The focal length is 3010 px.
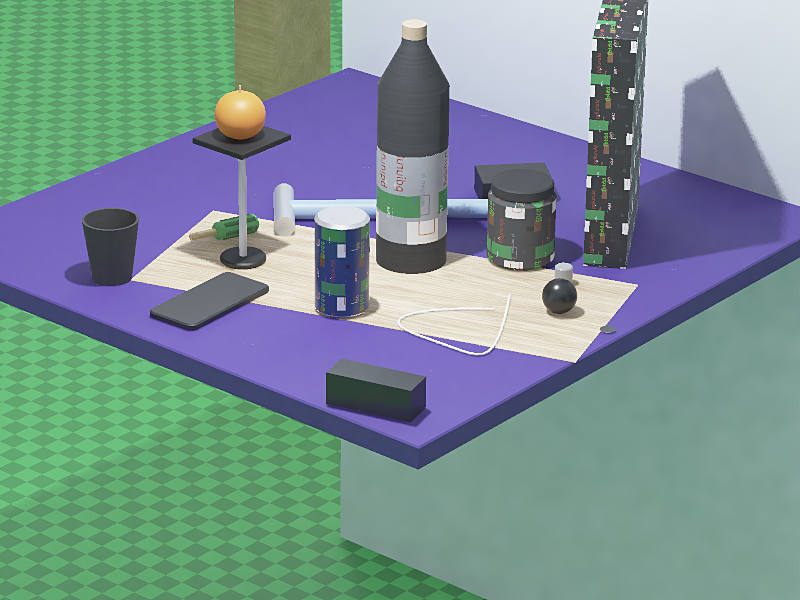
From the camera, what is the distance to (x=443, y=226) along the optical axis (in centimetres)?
371.7

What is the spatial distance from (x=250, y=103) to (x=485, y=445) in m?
0.973

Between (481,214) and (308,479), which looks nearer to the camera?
(481,214)

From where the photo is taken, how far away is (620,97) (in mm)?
3646

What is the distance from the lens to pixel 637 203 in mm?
3897

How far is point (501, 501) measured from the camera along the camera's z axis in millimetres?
4459

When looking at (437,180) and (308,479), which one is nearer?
(437,180)

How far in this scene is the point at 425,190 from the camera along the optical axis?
3.674 metres

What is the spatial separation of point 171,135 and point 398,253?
8.509 ft

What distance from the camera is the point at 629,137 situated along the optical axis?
3666mm

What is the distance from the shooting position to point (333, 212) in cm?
357.9

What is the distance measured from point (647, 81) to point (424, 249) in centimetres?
49.6

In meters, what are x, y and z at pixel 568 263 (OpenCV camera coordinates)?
(0.207, -0.045, 3.692)

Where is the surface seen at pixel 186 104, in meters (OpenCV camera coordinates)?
(-0.454, -0.416, 6.405)

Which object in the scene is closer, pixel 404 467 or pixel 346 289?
pixel 346 289

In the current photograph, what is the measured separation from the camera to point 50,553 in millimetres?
4656

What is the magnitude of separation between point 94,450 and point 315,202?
123.8cm
